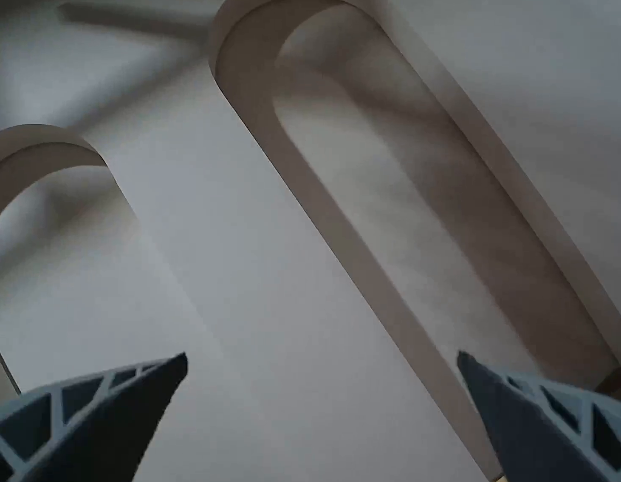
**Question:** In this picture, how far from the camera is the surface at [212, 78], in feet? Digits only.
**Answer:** 5.0

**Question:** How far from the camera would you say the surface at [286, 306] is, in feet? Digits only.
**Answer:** 4.5

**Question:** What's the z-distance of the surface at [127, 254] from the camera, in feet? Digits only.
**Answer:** 5.1

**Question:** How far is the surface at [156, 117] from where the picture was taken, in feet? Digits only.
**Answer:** 4.8

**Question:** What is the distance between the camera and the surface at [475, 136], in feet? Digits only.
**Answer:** 5.4

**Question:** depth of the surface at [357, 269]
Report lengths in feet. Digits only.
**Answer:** 5.3

